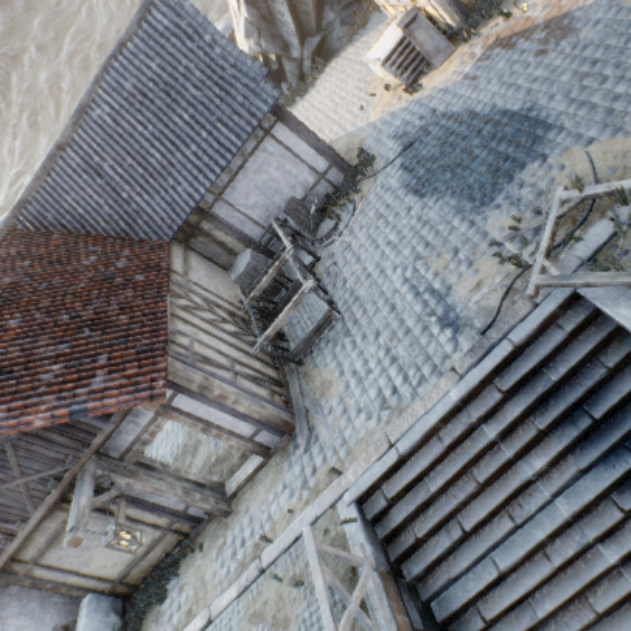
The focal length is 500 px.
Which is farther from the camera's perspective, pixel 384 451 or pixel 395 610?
pixel 384 451

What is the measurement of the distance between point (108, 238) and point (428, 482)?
29.8 ft

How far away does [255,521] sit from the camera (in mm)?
9220

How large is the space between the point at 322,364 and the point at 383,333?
157 cm

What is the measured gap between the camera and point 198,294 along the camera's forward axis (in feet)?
35.3

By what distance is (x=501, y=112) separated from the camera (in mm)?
9245

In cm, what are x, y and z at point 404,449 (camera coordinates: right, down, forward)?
(128, 191, 735)

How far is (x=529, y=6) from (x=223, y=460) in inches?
461

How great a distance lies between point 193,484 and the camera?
9.64 m

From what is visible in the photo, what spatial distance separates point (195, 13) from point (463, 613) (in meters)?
12.2

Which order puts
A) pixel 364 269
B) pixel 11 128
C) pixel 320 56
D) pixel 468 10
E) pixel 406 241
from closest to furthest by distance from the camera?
pixel 406 241 < pixel 364 269 < pixel 468 10 < pixel 320 56 < pixel 11 128

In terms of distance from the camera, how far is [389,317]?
29.5ft

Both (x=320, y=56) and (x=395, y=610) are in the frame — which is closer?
(x=395, y=610)

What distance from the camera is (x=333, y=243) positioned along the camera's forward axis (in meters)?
11.7

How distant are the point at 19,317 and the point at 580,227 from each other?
9.51 metres

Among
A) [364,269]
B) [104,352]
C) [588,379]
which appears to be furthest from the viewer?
[364,269]

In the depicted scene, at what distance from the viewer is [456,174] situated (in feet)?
30.9

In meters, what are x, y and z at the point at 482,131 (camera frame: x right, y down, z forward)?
(3.22, -3.58, 9.42)

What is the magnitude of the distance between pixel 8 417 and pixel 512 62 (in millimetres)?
10836

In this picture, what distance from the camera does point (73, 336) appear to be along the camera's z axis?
28.2 ft

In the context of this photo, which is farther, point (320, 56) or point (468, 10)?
point (320, 56)

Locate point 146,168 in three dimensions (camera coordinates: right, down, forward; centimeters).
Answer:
(-400, -351, 1149)

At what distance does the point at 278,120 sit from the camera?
11450 millimetres
